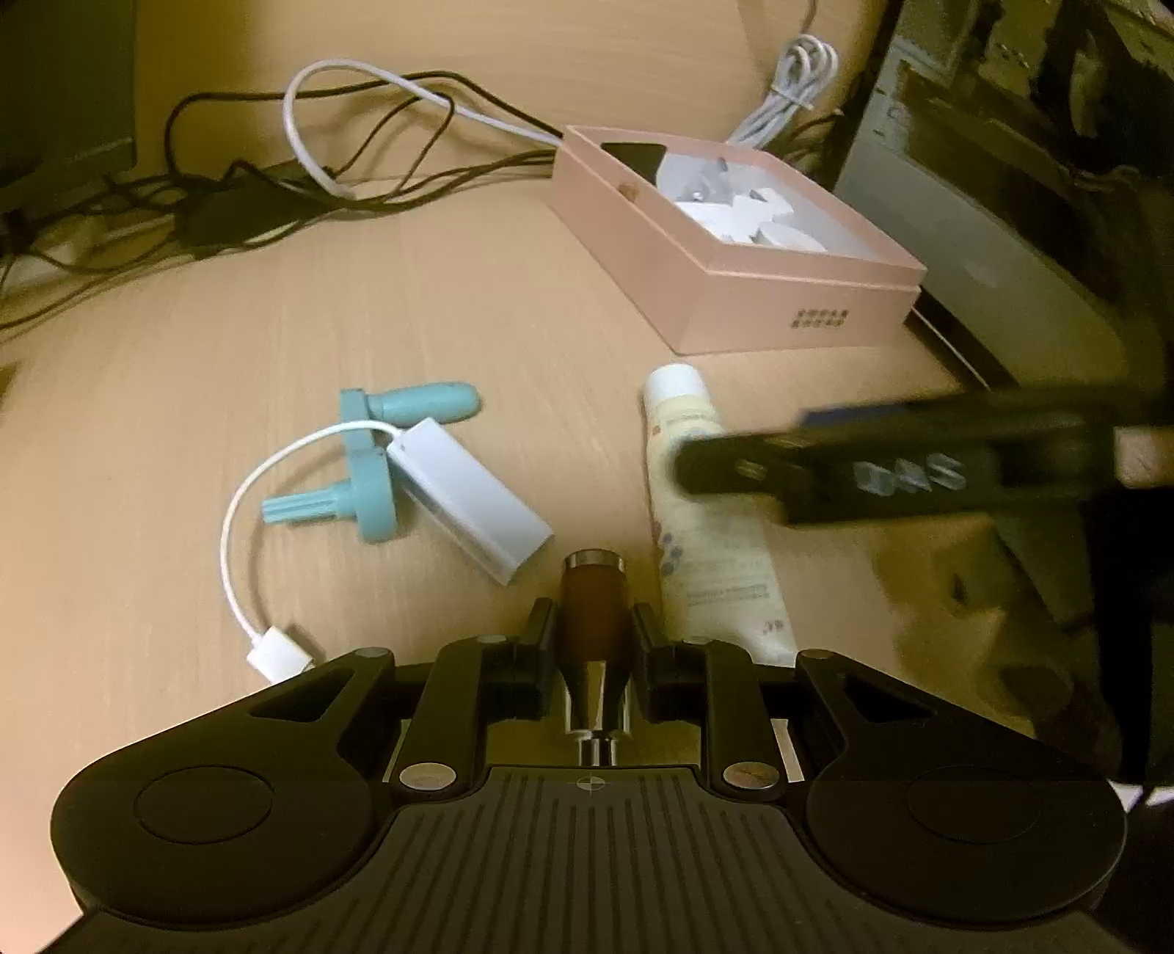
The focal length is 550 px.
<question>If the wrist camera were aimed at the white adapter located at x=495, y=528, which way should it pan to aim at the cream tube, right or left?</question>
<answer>right</answer>
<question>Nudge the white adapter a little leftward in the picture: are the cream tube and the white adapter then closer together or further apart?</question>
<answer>further apart</answer>
